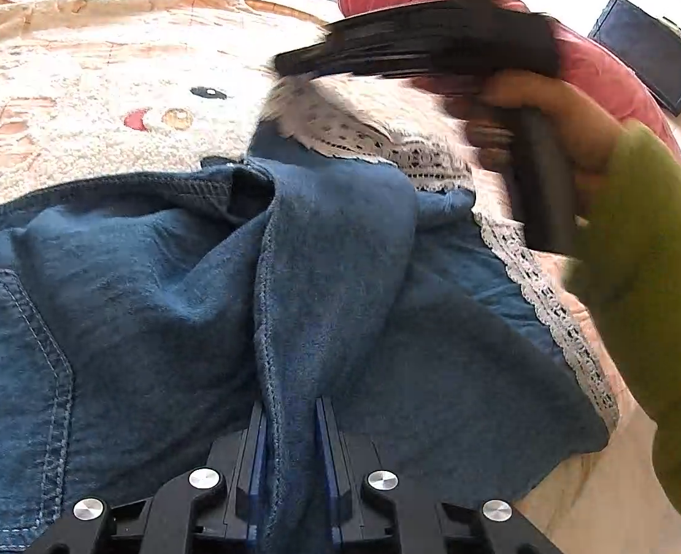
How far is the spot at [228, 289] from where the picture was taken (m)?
0.123 meters.

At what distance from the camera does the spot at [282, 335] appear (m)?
0.123 meters.

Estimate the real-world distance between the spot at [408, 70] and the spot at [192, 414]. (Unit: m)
0.185 meters.

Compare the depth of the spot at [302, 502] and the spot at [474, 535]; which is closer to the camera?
The spot at [474, 535].

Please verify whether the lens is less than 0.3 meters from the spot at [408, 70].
Yes.

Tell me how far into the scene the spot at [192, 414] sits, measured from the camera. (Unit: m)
0.104 meters.

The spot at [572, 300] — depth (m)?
0.308 meters.

